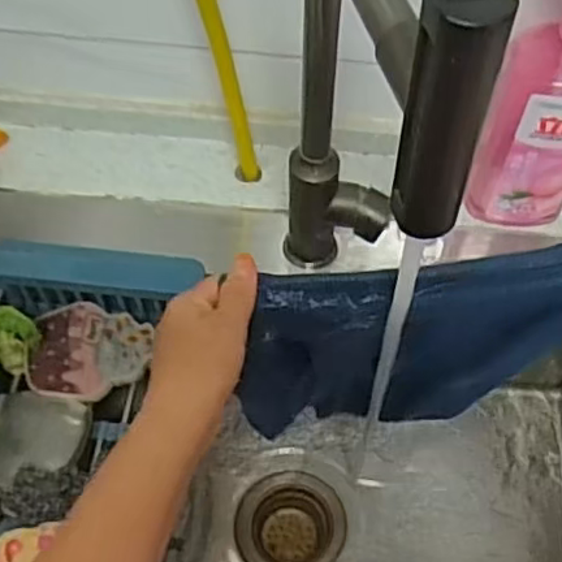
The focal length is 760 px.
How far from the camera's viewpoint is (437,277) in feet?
1.570

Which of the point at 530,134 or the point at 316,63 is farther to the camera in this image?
the point at 530,134

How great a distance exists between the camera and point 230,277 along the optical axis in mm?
476

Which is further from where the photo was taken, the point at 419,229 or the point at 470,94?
the point at 419,229

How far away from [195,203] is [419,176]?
0.421 meters

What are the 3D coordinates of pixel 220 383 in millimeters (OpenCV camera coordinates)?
(-34, 58, 431)

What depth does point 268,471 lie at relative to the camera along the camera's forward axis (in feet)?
2.588

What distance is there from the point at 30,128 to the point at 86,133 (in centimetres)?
5.9

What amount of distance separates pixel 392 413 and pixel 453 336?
112 millimetres

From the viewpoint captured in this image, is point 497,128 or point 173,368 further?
point 497,128

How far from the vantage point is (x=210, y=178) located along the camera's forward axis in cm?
75.0

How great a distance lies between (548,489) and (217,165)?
480 mm

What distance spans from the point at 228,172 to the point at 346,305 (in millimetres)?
305

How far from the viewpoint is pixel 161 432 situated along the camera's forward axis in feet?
1.325

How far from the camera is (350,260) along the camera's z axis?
71.9cm

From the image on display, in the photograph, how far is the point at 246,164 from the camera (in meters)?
0.737

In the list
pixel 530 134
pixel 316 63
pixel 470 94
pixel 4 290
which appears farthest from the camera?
pixel 4 290

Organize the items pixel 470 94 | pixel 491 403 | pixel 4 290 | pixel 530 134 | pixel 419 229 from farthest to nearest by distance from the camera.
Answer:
pixel 491 403
pixel 4 290
pixel 530 134
pixel 419 229
pixel 470 94

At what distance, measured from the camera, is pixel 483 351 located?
0.550 metres

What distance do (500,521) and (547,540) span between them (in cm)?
5.0

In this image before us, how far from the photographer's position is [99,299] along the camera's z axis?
0.717 m

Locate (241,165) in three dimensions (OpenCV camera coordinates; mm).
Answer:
(-38, -111, 741)

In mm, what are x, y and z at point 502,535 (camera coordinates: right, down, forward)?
(228, 262, 757)
